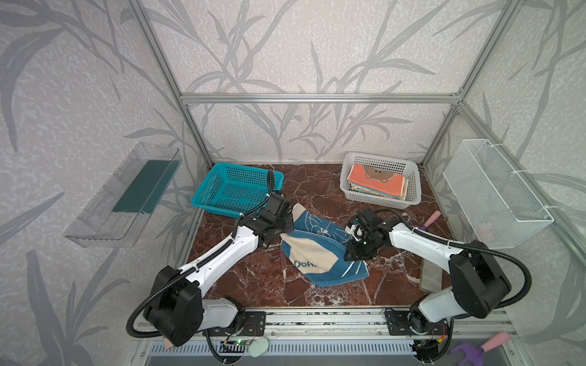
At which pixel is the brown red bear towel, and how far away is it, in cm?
(385, 179), 110.7 cm
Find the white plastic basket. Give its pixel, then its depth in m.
(393, 183), 1.094 m
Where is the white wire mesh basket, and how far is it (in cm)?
(493, 209), 80.7 cm
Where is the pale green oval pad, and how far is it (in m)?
(259, 346), 0.703 m
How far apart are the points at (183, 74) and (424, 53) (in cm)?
95.0
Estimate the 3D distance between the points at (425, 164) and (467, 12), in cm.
70.4
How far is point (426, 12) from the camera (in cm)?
76.1
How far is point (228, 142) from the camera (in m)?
1.180
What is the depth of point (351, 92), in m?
0.982
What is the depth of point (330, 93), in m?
0.980
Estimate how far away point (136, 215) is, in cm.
59.3
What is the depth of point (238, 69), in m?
0.894
